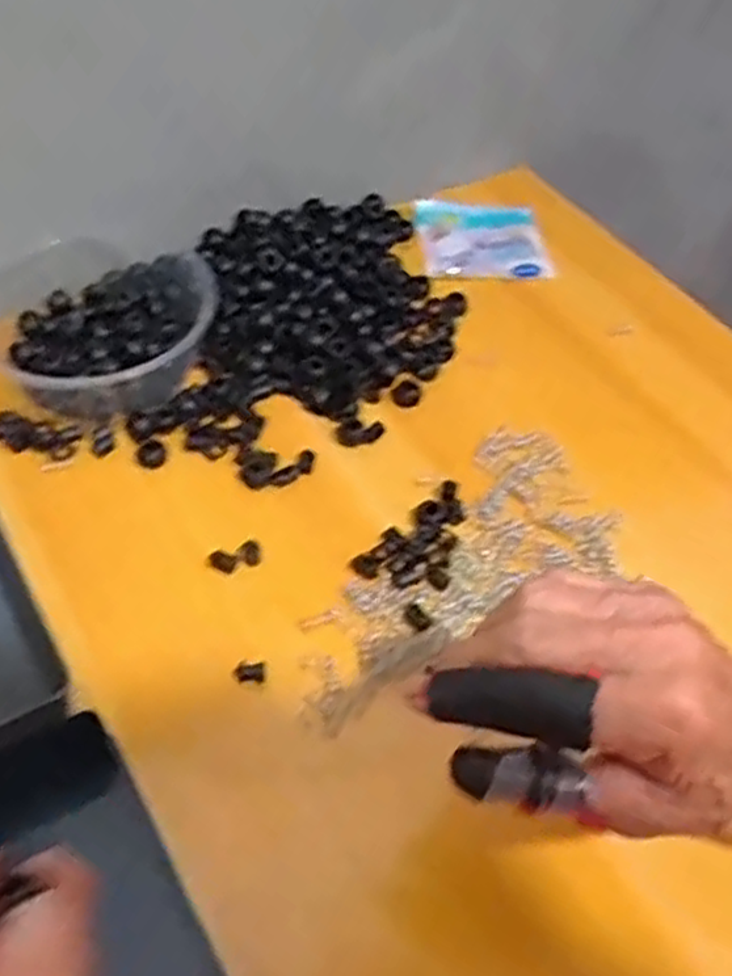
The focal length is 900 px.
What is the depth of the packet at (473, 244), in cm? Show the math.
Edges: (417, 235), (542, 239)
Actual span ~ 9.4 cm
Span in the image = sqrt((542 - 417)**2 + (239 - 235)**2) = 125 px
Depth = focal length * actual span / span in the image = 900 * 9.4 / 125 = 67.7 cm
